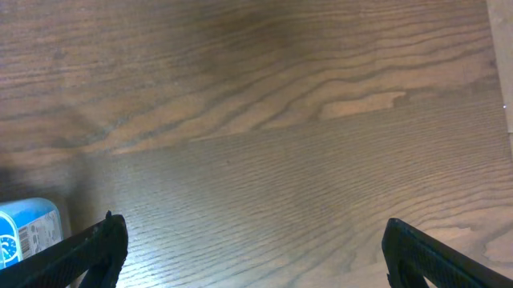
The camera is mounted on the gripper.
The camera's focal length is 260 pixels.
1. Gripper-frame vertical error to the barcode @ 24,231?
Down: 7.1 cm
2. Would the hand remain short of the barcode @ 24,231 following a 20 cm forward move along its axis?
No
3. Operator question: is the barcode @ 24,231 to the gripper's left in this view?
Yes
